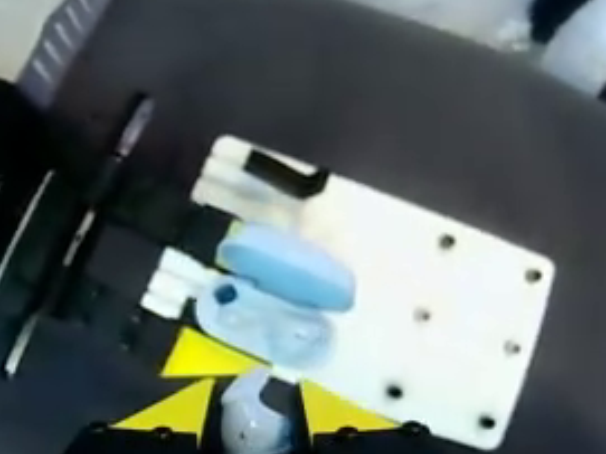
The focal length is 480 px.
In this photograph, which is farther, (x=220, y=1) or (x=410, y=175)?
(x=220, y=1)

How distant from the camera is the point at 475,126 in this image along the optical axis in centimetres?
38.3

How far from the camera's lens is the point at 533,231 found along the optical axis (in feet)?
1.185

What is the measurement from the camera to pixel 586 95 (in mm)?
393

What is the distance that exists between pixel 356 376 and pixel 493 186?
18.8 centimetres

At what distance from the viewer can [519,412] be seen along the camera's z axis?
32.6 cm

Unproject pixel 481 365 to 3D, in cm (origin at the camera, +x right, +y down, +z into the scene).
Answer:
(13.6, 10.5, 33.0)

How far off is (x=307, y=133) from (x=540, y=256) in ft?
0.714

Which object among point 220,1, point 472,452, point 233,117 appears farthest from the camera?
point 220,1

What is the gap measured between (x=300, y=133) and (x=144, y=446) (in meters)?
0.331

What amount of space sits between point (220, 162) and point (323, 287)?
236mm

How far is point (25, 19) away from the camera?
0.417 meters

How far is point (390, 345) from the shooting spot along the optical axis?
1.101ft

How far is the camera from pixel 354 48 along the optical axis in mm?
401

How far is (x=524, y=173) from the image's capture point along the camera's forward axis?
37.3 centimetres

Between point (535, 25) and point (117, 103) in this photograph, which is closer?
point (117, 103)

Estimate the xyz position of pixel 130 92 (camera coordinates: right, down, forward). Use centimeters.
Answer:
(-15.2, -11.9, 38.9)

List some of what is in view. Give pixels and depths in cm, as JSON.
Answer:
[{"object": "white earbud", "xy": [258, 428], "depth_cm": 9.7}]
